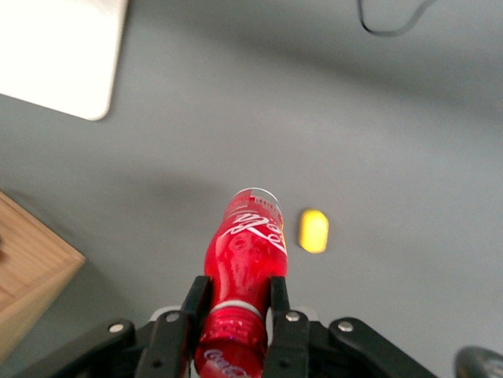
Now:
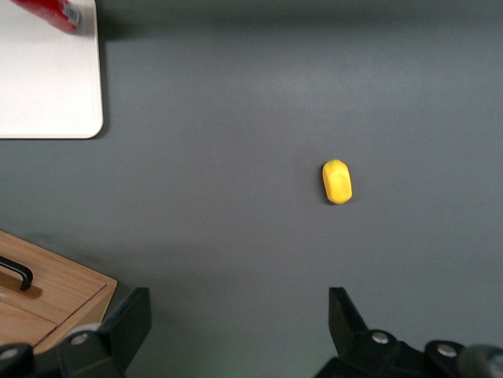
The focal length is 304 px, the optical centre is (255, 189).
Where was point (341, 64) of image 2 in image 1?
[355, 120]
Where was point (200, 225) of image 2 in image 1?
[175, 230]
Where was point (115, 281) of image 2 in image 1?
[84, 258]
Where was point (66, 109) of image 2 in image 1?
[73, 83]
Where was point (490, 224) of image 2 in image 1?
[444, 307]
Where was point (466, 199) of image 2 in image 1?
[430, 279]
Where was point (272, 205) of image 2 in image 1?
hidden
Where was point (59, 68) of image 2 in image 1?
[75, 40]
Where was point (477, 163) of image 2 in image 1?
[452, 250]
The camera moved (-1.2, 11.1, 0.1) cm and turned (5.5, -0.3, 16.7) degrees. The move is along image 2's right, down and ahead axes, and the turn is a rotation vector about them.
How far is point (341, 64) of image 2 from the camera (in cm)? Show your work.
In image 1: (355, 120)
Lens distortion: small
Without the rotation = (355, 120) rotated by (-5.5, 0.3, -16.7) degrees = (335, 124)
Parallax in y = 124 − 64 = 60 px
Pixels from centre = 124 − 189 = -65 px
Depth = (focal length × move down − pixels from centre × move ahead) / parallax = (304 × 11.1 − (-65) × 0.1) / 60 = (3374.4 − (-6.5)) / 60 = 3380.9 / 60 = 56.3 cm
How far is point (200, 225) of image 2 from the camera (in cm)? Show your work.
In image 1: (175, 230)
Lens distortion: small
Without the rotation = (175, 230) rotated by (-5.5, 0.3, -16.7) degrees = (195, 281)
Parallax in y = 281 − 225 = 56 px
Pixels from centre = 281 − 189 = 92 px
Depth = (focal length × move down − pixels from centre × move ahead) / parallax = (304 × 11.1 − 92 × 0.1) / 56 = (3374.4 − 9.2) / 56 = 3365.2 / 56 = 60.1 cm
